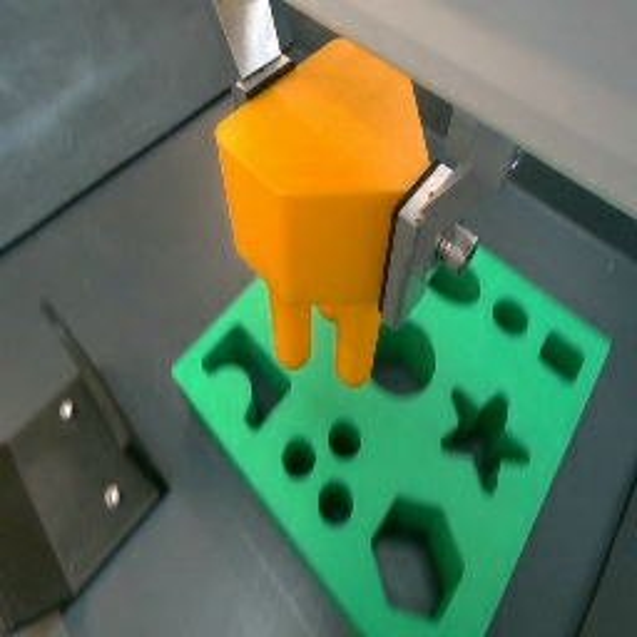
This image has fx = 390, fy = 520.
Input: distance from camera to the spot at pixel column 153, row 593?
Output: 263 millimetres
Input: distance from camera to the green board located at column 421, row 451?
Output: 249 millimetres
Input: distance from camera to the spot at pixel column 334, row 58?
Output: 141 millimetres
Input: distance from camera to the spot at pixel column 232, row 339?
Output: 303 millimetres
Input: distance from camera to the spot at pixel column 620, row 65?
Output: 54 millimetres
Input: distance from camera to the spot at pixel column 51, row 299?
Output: 378 millimetres
